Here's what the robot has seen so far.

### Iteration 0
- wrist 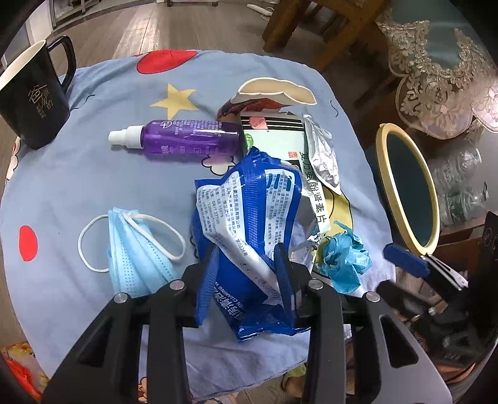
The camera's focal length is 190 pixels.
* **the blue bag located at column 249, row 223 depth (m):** 0.12
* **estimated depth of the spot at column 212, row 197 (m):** 0.12
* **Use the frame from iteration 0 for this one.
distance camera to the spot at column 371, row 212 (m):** 0.21

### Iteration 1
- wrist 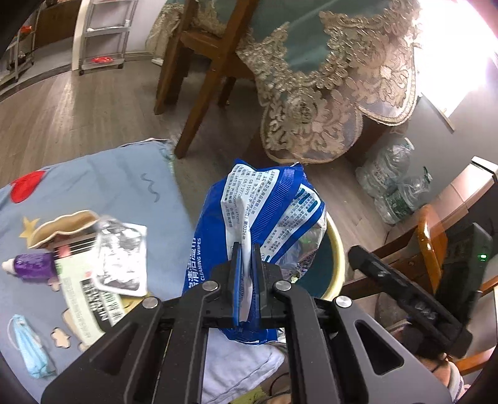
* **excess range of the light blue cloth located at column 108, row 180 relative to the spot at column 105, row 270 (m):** 0.08
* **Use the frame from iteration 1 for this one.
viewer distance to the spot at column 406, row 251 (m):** 0.29
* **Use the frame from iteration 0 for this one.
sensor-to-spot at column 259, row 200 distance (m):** 0.12

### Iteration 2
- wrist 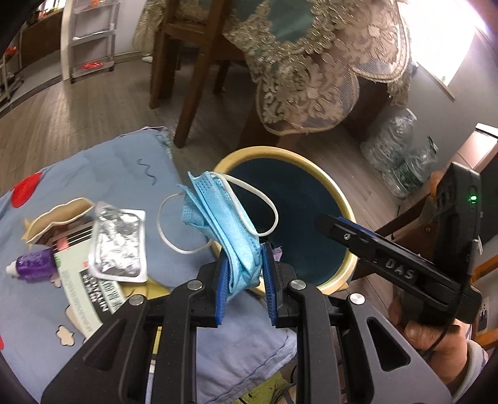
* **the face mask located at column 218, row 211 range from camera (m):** 0.12
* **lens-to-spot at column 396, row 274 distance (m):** 0.08
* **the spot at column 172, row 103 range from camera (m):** 0.77
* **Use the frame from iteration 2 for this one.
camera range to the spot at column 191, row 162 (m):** 0.62
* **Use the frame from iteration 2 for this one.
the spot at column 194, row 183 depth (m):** 0.12
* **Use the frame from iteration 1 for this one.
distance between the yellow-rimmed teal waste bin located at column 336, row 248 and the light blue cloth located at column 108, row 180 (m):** 0.42
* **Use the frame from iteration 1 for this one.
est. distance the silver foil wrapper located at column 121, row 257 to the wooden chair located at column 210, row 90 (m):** 0.46
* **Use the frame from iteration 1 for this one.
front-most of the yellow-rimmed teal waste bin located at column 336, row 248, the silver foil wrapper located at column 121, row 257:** silver foil wrapper
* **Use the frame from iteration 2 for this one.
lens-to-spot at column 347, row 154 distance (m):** 1.02
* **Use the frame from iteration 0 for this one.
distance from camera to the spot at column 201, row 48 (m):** 0.55
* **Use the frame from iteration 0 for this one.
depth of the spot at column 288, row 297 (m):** 0.07
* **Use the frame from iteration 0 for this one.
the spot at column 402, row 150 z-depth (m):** 0.31
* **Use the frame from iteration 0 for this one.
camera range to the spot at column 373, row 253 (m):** 0.20
